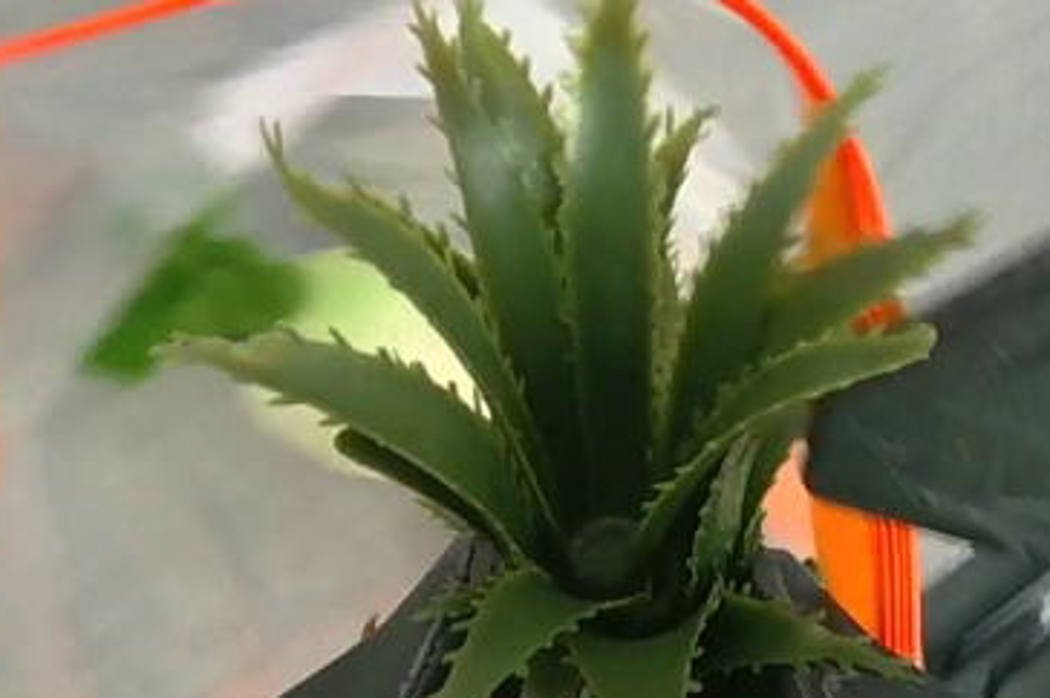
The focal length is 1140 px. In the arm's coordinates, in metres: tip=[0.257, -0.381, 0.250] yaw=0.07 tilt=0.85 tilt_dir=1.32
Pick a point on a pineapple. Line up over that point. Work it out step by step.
Pineapple: at (595, 416)
Spot straight below the gripper: (389, 423)
Gap right in the picture: about -0.016 m (measured parallel to the ground, though from here the point appears right of the landing spot)
Gap up in the picture: about 0.021 m
Picture right, in the arm's axes = (cos(yaw), sin(yaw)) = (cos(0.07), sin(0.07)) = (0.998, 0.070)
Picture up, in the arm's axes = (-sin(yaw), cos(yaw)) = (-0.070, 0.998)
Move = gap right * picture right + gap up * picture up = -0.016 * (0.998, 0.070) + 0.021 * (-0.070, 0.998) = (-0.017, 0.020) m
Goal = tip + move = (0.257, -0.381) + (-0.017, 0.020) = (0.240, -0.361) m
Distance to move = sqrt((-0.017)^2 + 0.020^2) = 0.026 m
Lined up to begin with (within 0.02 m)? 0.026 >= 0.02, so no
